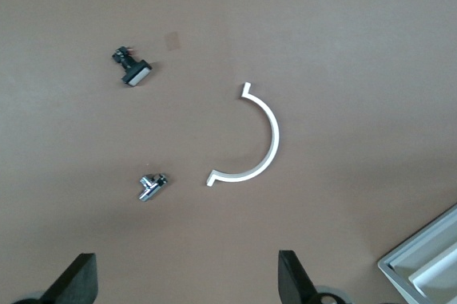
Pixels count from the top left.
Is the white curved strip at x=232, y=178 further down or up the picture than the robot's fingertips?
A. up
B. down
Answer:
A.
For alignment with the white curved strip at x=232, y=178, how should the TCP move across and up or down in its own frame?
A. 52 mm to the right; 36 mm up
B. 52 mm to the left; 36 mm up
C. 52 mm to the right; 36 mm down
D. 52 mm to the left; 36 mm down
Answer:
C.
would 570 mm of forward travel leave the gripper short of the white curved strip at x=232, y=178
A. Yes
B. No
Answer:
B.
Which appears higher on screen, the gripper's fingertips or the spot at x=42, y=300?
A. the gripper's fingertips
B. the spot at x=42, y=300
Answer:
A.
